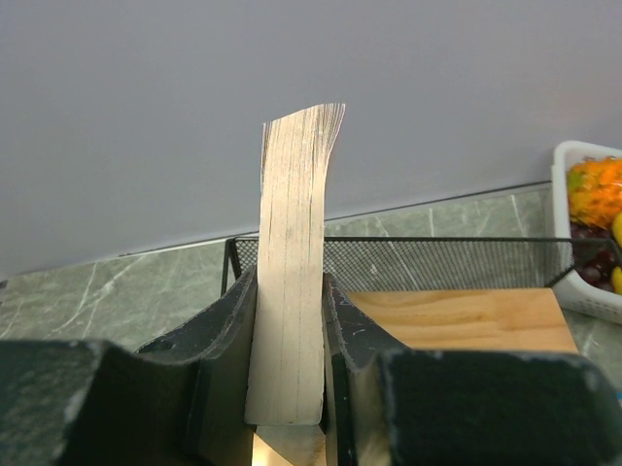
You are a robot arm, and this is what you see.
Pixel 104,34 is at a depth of twenty-nine centimetres.
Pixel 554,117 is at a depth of fifty-two centimetres.
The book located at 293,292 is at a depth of twelve centimetres.
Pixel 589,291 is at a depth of forty-three centimetres.
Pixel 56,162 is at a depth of thirty-eight centimetres.
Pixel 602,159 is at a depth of fifty-four centimetres.
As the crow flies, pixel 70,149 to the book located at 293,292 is thirty-five centimetres.
